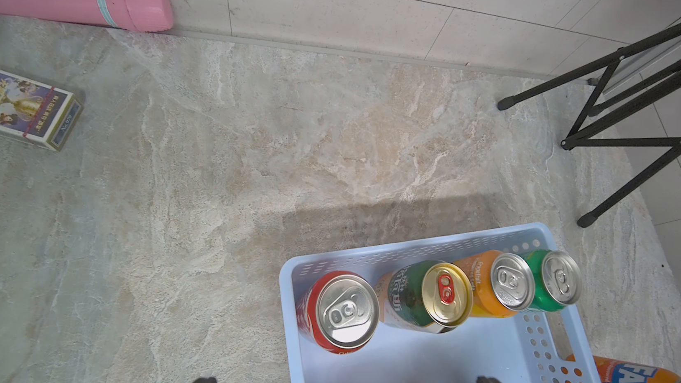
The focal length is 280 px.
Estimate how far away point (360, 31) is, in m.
0.43
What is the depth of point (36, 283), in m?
0.26
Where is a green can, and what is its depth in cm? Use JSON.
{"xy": [554, 267], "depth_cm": 29.1}
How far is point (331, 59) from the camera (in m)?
0.41
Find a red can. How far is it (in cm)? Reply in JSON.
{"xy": [338, 306], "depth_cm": 21.7}
